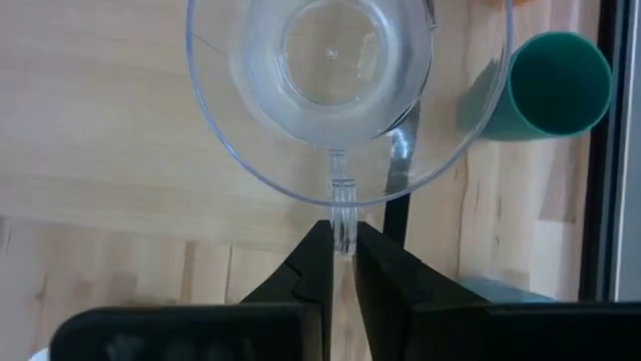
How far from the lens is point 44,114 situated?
32.5 cm

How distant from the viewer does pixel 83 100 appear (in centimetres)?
32.7

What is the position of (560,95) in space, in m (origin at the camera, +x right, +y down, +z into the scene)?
(0.205, -0.070, 0.274)

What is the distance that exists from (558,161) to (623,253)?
108mm

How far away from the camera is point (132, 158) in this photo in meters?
0.33

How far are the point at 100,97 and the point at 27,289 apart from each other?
20.1 cm

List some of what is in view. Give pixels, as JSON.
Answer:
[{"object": "clear glass", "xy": [331, 60]}]

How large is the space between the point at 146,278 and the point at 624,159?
1.623ft

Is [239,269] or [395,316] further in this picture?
[239,269]

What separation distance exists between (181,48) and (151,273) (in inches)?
8.97

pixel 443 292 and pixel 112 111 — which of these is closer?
pixel 443 292

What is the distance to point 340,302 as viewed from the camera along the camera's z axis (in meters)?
0.33

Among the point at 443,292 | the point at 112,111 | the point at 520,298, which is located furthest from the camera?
the point at 112,111

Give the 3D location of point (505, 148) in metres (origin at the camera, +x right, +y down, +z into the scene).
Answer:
(0.193, -0.030, 0.337)

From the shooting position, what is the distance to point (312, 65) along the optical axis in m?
0.34

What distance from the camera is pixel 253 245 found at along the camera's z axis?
0.33 meters

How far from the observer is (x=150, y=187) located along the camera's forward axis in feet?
1.07

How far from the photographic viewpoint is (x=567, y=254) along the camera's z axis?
334 mm
